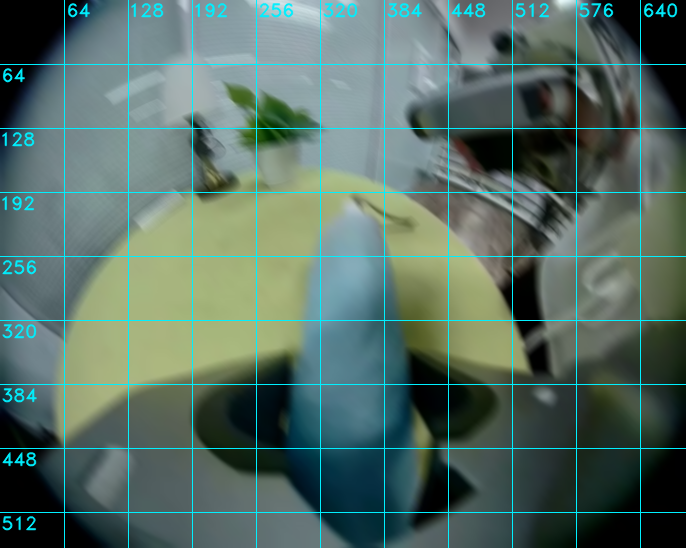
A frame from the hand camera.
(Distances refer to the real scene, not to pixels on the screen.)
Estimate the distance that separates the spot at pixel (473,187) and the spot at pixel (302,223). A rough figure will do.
377 cm

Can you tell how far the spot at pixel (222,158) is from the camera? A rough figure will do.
48 cm

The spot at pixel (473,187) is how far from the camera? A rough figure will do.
247 cm

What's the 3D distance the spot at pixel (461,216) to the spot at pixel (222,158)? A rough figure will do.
240 cm

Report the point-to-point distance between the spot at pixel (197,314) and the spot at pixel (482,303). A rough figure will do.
31 cm

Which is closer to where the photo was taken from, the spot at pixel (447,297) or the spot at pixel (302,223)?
the spot at pixel (447,297)

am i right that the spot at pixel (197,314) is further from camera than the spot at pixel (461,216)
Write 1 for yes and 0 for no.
0

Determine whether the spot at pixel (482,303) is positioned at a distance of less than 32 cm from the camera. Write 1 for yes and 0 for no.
1

